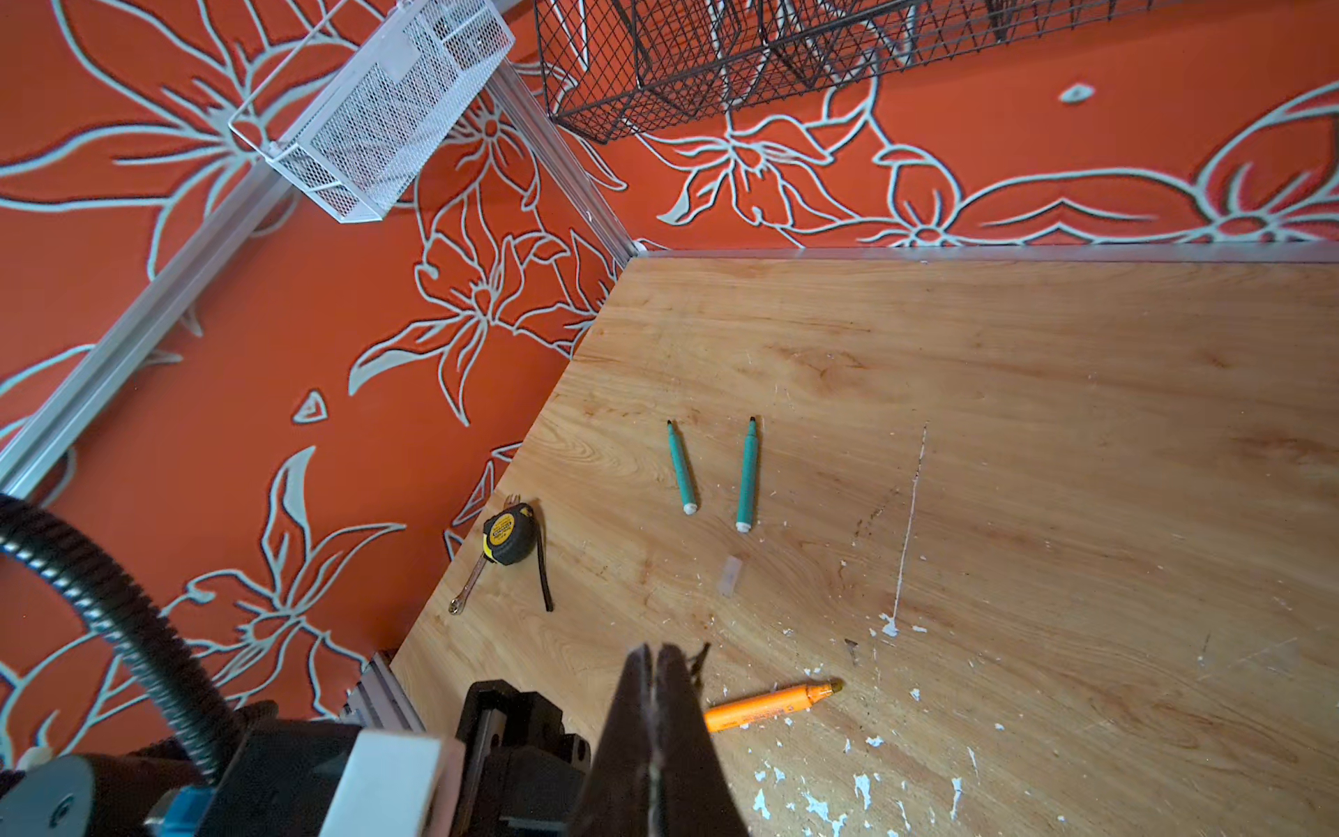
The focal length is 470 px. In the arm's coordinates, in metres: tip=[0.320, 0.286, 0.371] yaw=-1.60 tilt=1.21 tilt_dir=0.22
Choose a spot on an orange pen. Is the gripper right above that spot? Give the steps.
Orange pen: pixel (760, 707)
Going straight down, the gripper lands at: (915, 760)
Error right in the image ≈ -0.105 m
Error up in the image ≈ 0.037 m
Image right, in the arm's axes = (cos(yaw), sin(yaw)) = (cos(-1.60), sin(-1.60)) = (-0.029, -1.000)
Image up, in the arm's axes = (-sin(yaw), cos(yaw)) = (1.000, -0.029)
Move = error right × image right + error up × image up = -0.105 × (-0.029, -1.000) + 0.037 × (1.000, -0.029) = (0.040, 0.104) m
New position = tip + move = (0.320, 0.286) + (0.040, 0.104) = (0.360, 0.390) m
Distance to move = √(0.040² + 0.104²) = 0.111 m
Lined up (within 0.02 m)? 0.111 ≥ 0.02, so no
